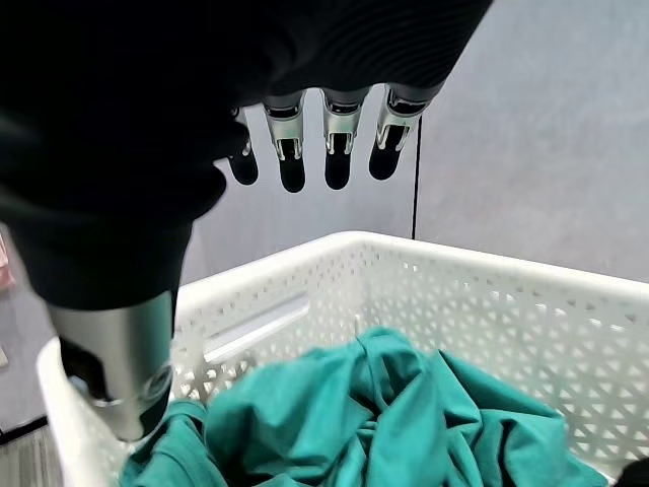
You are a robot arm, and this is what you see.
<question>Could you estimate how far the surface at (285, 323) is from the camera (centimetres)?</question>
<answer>26 centimeters</answer>
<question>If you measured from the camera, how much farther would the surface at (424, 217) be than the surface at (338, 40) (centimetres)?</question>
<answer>46 centimeters</answer>
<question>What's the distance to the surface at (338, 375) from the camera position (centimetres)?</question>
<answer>18 centimeters</answer>
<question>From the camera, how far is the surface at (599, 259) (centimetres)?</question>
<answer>38 centimeters</answer>
